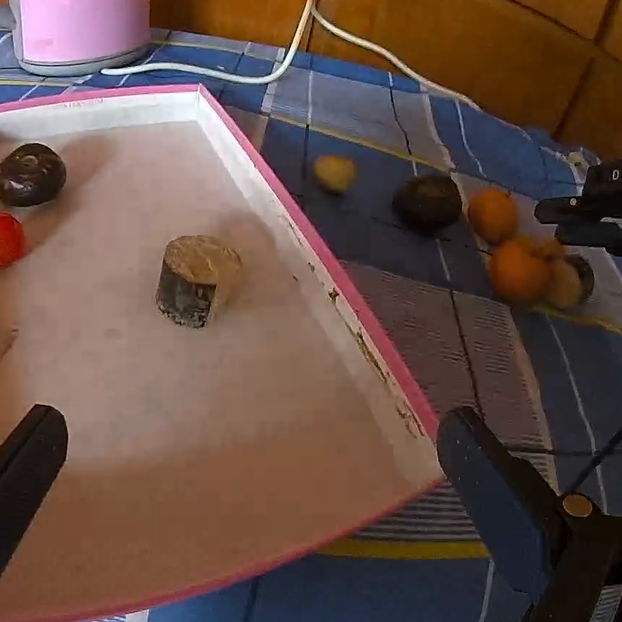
<question>If this image were projected onto a thin screen and watched from in front of the screen, would the brown block @ <198, 280> appear to the right or left of the dark fruit @ <28, 175>?</question>
<answer>right</answer>
<question>Which would a vertical shutter slit moving right-to-left across the frame expose first, the dark fruit @ <28, 175> or the brown block @ <198, 280>?</question>
<answer>the brown block</answer>
